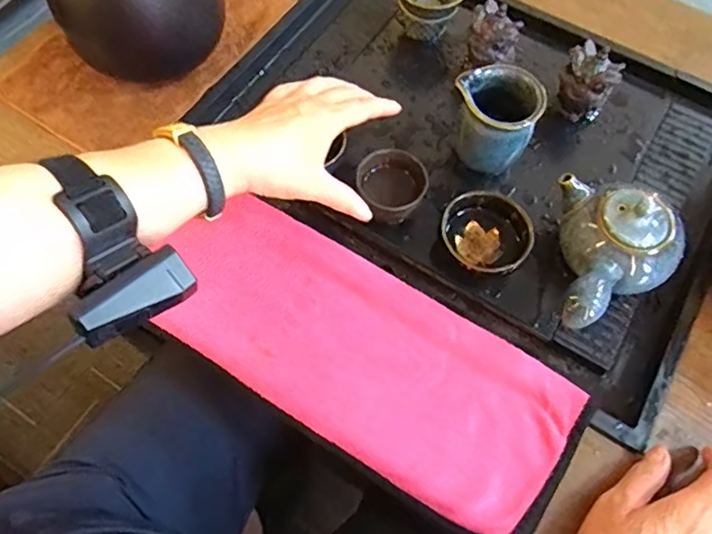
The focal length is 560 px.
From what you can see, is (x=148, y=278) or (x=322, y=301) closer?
(x=148, y=278)

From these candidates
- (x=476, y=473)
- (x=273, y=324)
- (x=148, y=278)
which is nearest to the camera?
(x=148, y=278)

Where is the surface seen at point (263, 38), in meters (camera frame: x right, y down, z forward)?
(-0.096, -0.236, 0.572)

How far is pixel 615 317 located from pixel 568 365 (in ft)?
0.180

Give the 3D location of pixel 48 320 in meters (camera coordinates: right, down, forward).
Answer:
(-0.543, 0.095, 0.978)

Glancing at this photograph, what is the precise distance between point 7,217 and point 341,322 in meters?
0.240

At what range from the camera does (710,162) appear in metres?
0.549

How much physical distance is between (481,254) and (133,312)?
0.285 metres

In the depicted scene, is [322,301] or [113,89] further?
[113,89]

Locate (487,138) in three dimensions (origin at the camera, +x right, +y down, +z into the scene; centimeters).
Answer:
(11.3, -11.0, 47.7)

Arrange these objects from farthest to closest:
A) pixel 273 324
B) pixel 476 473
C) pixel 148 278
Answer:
1. pixel 273 324
2. pixel 476 473
3. pixel 148 278

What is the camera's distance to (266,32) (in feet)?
1.895

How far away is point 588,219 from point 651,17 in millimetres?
322

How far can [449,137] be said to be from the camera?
0.539m

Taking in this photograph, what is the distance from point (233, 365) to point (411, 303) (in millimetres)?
149

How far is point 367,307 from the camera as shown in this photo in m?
0.448

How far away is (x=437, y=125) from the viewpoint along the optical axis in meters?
0.551

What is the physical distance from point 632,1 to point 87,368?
3.155 feet

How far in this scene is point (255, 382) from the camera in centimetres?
42.3

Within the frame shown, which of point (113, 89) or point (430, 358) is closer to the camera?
point (430, 358)

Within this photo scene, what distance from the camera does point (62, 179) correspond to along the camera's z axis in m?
0.308

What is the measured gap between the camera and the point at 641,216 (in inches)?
16.76

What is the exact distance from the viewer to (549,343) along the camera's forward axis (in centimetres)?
47.2
